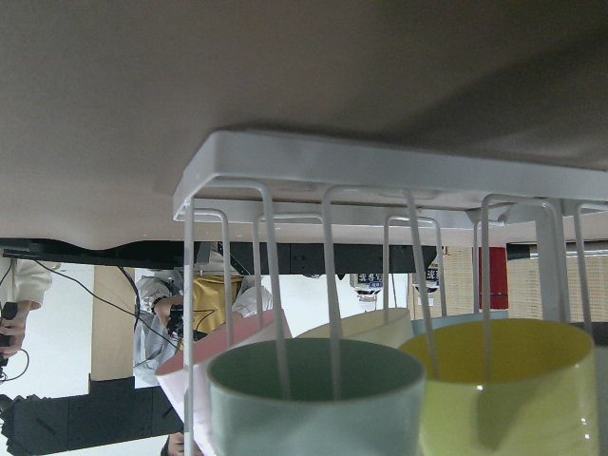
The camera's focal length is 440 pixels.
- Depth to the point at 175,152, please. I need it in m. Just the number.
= 0.166
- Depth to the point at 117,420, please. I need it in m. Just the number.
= 1.056
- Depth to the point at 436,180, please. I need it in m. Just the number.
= 0.168
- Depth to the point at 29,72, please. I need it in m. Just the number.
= 0.100
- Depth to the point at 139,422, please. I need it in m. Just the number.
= 1.080
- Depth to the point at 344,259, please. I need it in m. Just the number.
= 0.693
